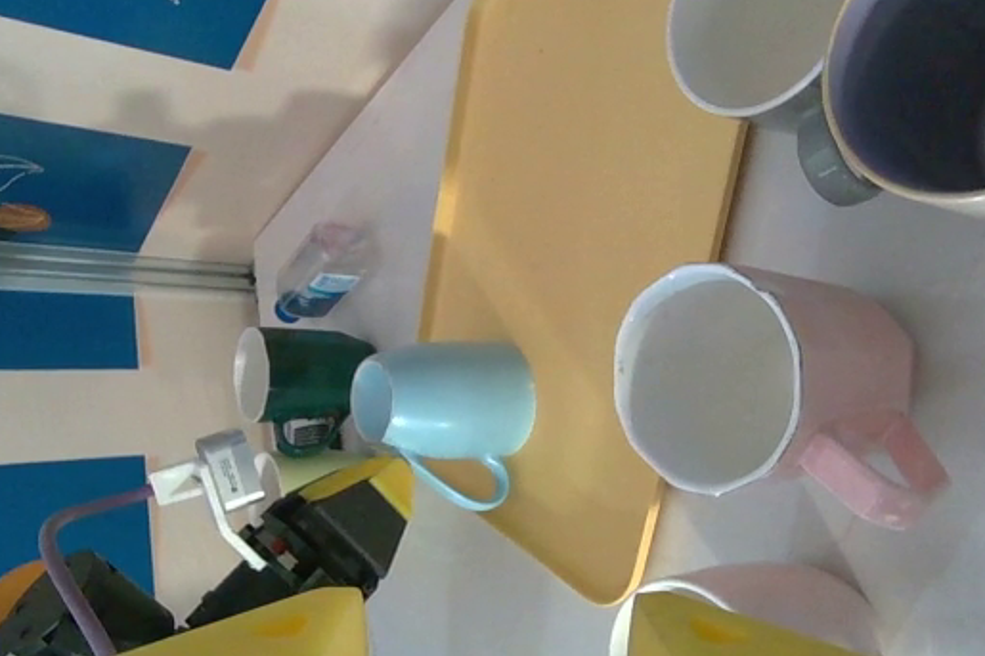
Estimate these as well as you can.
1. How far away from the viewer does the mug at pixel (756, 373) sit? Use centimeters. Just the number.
34.5
